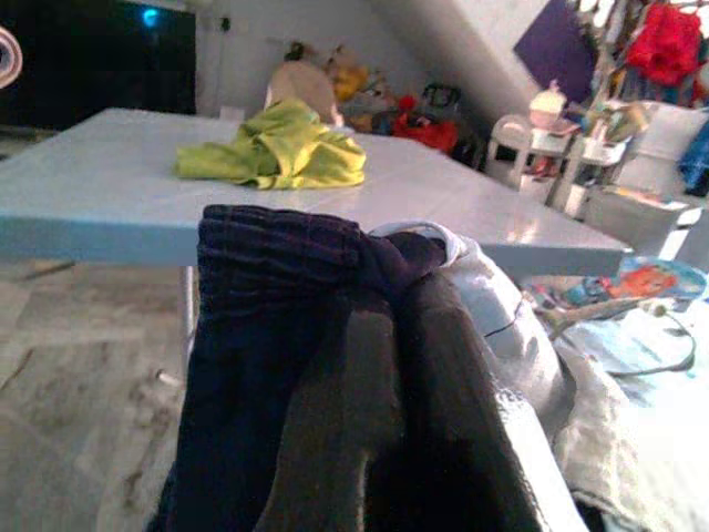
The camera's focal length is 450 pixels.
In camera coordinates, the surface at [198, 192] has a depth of 52.8 centimetres.
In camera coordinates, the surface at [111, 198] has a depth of 47.0 centimetres.
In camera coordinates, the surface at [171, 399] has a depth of 122.5 centimetres.
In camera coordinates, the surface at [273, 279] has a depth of 9.3 centimetres.
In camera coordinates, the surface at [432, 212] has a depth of 60.3 centimetres.
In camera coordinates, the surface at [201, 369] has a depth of 9.7 centimetres.
